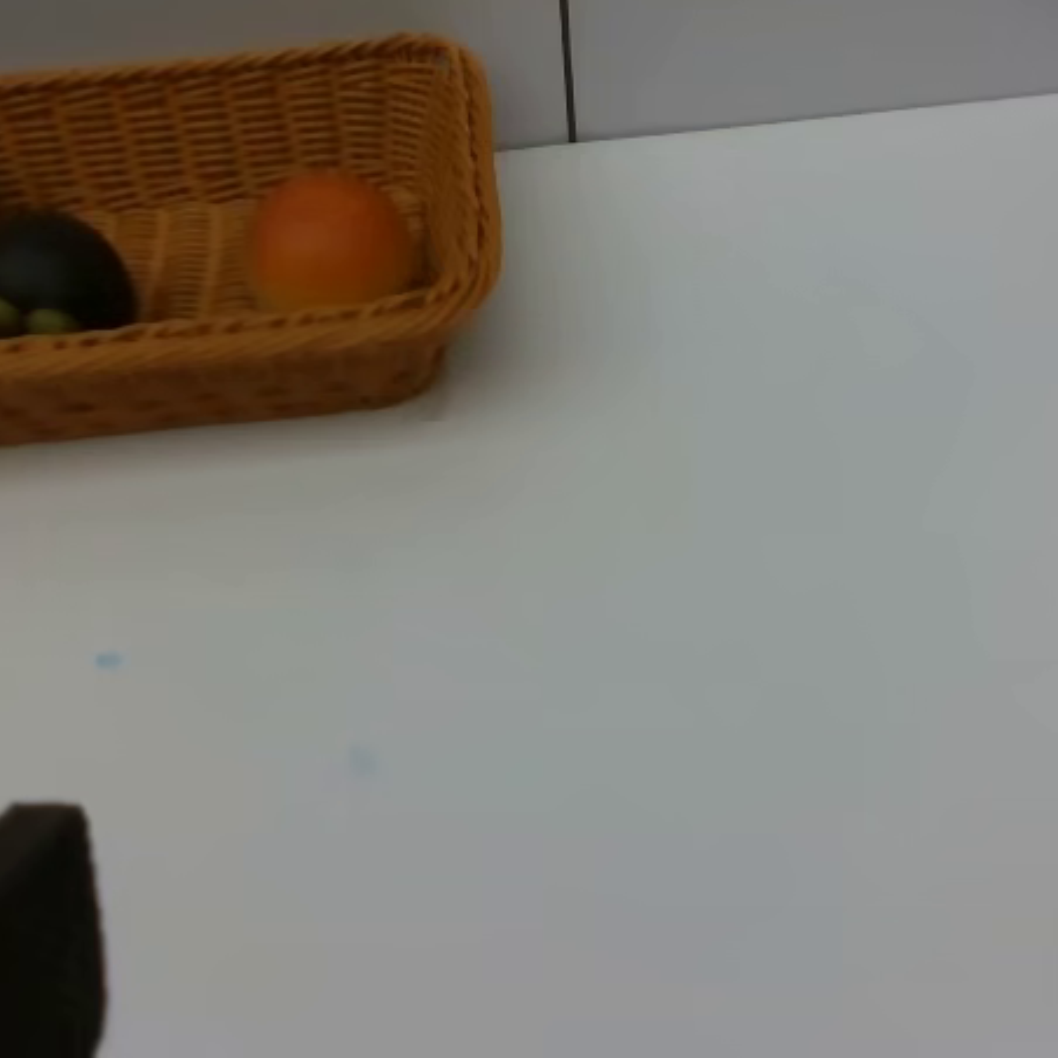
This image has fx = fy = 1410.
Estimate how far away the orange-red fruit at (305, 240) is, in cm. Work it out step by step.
True size: about 6.2 cm
Edge pixels: (250, 247), (406, 229)
Size in pixels = sqrt((406 - 250)^2 + (247 - 229)^2) = 157 px
Depth = focal length * true size / size in pixels = 1410 * 6.2 / 157 = 55.7 cm
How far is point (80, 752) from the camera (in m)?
0.453
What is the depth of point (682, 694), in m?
0.451
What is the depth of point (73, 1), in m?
0.608
